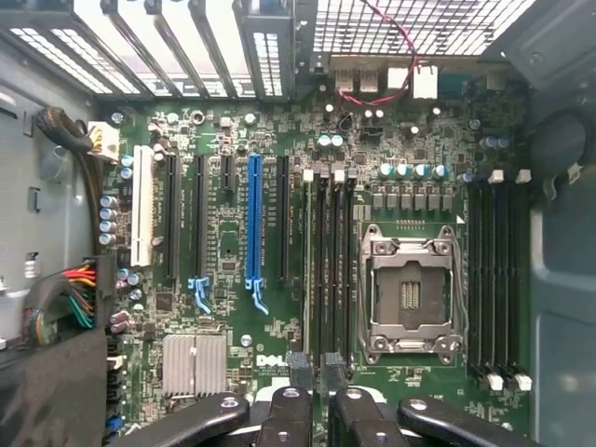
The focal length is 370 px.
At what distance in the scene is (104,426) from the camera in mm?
246

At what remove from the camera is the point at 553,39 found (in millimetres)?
195

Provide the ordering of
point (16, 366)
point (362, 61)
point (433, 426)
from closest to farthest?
point (433, 426) < point (16, 366) < point (362, 61)

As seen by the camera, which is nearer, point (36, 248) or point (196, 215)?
point (36, 248)

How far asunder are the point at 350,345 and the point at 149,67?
0.759 feet

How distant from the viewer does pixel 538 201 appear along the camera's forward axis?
269 mm

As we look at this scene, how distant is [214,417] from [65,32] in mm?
199

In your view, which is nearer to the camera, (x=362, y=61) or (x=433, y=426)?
(x=433, y=426)

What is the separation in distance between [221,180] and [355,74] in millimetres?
123

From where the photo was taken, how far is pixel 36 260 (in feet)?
0.710

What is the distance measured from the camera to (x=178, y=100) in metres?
0.275

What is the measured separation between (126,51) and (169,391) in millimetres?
224

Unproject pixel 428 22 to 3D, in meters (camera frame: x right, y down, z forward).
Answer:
(0.074, -0.116, 0.205)

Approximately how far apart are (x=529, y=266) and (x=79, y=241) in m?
0.331

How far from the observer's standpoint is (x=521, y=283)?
273 mm

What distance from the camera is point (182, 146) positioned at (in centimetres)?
27.6

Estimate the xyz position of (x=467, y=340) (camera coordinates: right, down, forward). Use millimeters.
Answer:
(127, 84, 271)

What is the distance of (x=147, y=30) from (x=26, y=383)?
184mm

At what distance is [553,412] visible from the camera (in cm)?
25.0

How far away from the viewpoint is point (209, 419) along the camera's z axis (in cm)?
9.1

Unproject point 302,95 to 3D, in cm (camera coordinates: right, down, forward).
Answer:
(0.4, -10.0, 27.7)

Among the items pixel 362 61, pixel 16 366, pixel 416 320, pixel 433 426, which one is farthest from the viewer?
pixel 416 320

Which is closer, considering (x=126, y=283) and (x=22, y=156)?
(x=22, y=156)
